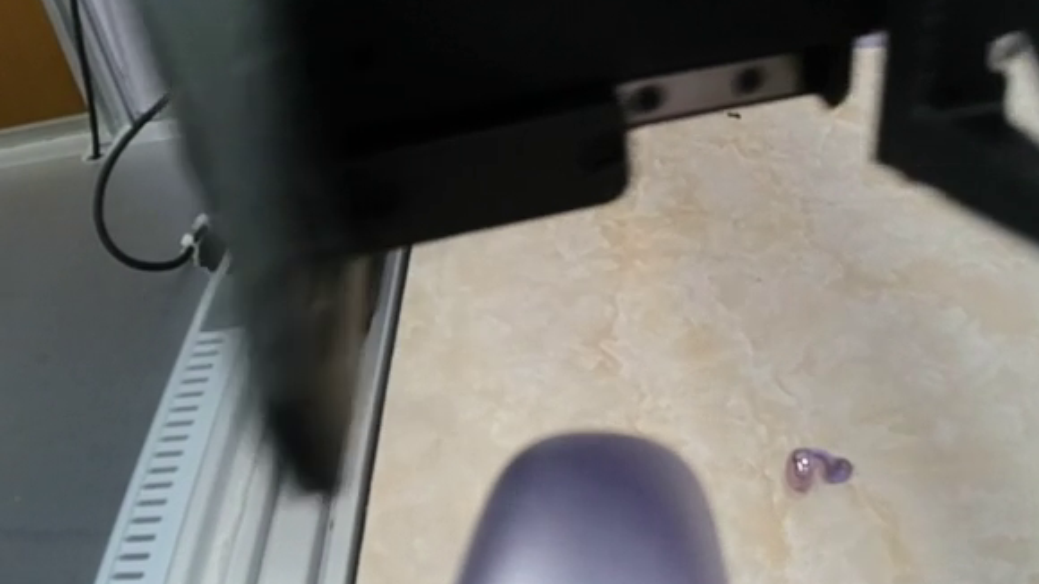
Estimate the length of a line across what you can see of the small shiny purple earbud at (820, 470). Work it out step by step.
Actual span ≈ 3.1 cm
Endpoints: (785, 470), (853, 470)
Span in pixels = 853 - 785 = 68 px
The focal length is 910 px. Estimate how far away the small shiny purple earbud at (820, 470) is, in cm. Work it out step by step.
Distance from the camera = focal length × actual span / span in pixels = 910 × 3.1 / 68 = 41.5 cm
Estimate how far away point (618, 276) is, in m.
0.530
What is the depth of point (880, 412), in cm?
42.6
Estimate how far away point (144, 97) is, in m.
0.775
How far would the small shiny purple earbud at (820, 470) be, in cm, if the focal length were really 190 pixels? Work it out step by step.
Distance from the camera = focal length × actual span / span in pixels = 190 × 3.1 / 68 = 8.7 cm
